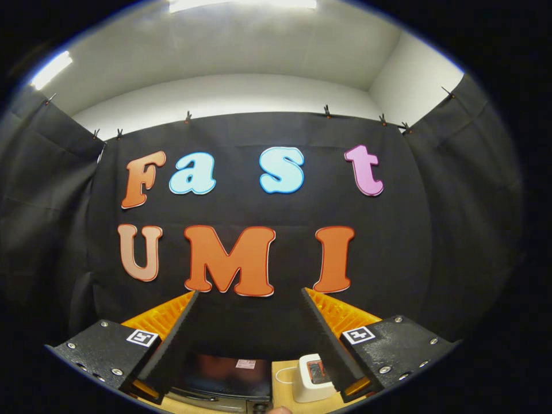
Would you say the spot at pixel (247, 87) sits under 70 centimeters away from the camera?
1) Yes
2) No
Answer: 2
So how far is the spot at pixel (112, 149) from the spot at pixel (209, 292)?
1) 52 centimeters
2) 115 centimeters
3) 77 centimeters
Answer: 2
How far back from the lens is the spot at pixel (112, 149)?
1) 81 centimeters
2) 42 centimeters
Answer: 1
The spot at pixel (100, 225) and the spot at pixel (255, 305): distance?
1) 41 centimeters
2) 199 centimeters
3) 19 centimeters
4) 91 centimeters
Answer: 4
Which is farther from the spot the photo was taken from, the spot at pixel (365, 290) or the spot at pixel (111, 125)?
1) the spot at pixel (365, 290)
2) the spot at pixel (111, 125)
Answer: 2
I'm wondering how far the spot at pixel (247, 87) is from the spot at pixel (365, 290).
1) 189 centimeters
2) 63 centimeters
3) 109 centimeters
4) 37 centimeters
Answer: 1
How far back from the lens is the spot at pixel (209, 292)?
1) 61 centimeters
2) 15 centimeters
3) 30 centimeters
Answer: 1
